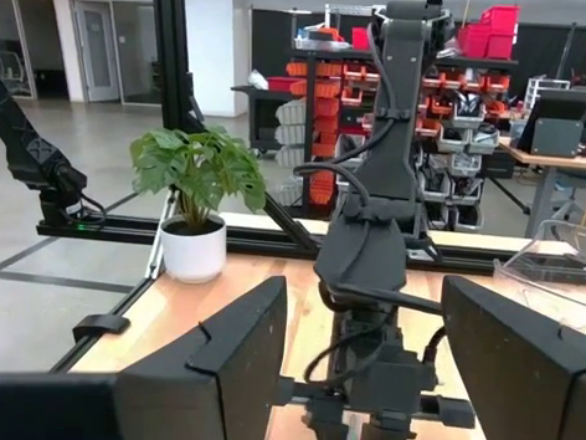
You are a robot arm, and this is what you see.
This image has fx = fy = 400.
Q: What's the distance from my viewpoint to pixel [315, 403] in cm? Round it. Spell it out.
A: thirty-two centimetres
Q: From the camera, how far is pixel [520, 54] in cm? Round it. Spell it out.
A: four hundred thirty-nine centimetres
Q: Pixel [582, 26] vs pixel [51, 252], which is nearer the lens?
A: pixel [51, 252]
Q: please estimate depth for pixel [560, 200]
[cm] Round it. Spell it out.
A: two hundred ninety-five centimetres
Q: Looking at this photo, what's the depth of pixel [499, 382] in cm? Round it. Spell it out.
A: seven centimetres
